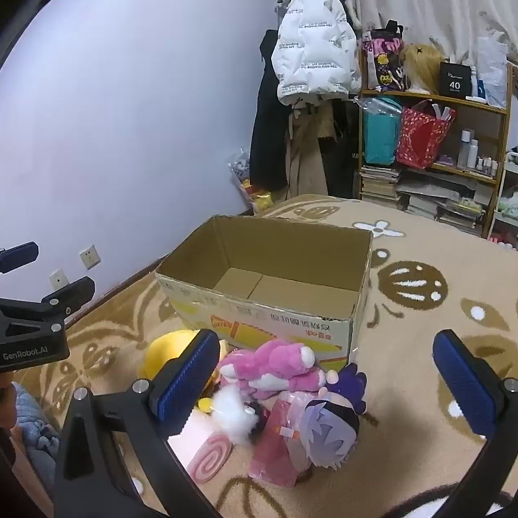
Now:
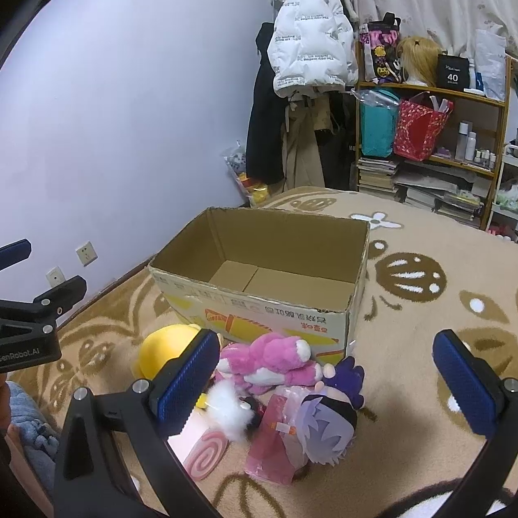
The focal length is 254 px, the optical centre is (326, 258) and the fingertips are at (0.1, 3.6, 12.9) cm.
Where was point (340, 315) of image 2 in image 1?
[344, 323]
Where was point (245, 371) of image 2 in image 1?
[249, 377]
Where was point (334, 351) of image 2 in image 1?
[337, 357]
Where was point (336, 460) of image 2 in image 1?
[338, 464]
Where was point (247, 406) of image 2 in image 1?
[251, 410]
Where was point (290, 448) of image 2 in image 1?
[293, 452]
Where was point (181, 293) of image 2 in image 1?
[187, 299]
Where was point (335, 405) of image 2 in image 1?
[338, 410]
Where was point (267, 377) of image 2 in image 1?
[271, 383]
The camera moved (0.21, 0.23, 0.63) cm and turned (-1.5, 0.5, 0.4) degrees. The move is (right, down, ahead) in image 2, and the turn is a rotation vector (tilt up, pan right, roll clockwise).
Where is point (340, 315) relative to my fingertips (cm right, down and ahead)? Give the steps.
In image 1: (344, 323)
Lens distortion: small
Corrected for the turn = (344, 323) rotated by (1.5, -0.5, -0.4) degrees = (342, 316)
Disparity in x = 342 − 340 = 2 px, too small to triangulate
Depth ≈ 20.5 cm
Right of the camera = (x − centre x) × depth / focal length = (340 − 326) × 20.5 / 254 = 1.1 cm
Down from the camera = (y − centre y) × depth / focal length = (315 − 258) × 20.5 / 254 = 4.6 cm
Offset = (right, down, depth) − fingertips = (1.1, 4.6, 20.5) − (0.1, 3.6, 12.9) = (1.0, 1.0, 7.6) cm
Between the fingers? no
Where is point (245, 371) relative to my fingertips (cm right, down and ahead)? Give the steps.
In image 1: (249, 377)
Lens distortion: too large to triangulate
Depth ≈ 21.4 cm
Right of the camera ≈ -7.7 cm
Down from the camera ≈ 10.7 cm
Offset = (right, down, depth) − fingertips = (-7.7, 10.7, 21.4) − (0.1, 3.6, 12.9) = (-7.8, 7.1, 8.5) cm
Between the fingers? no
